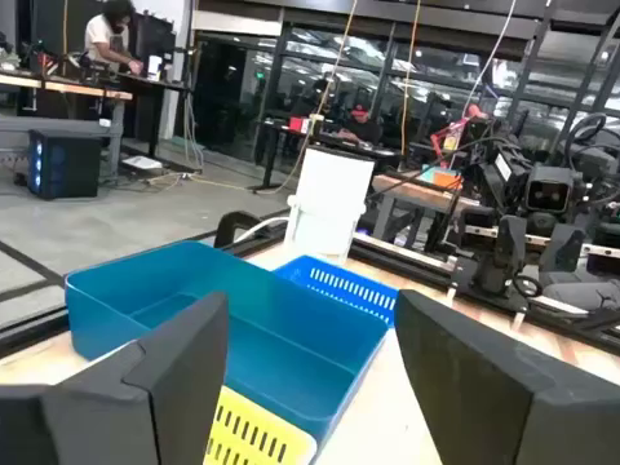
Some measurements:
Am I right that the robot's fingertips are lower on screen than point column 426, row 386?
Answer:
No.
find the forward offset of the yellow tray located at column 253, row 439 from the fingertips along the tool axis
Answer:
~11.3 centimetres.
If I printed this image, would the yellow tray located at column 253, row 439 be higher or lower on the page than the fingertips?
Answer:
Lower.
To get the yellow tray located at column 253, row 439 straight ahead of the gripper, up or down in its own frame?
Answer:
Down.
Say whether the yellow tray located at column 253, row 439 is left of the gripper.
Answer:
Yes.
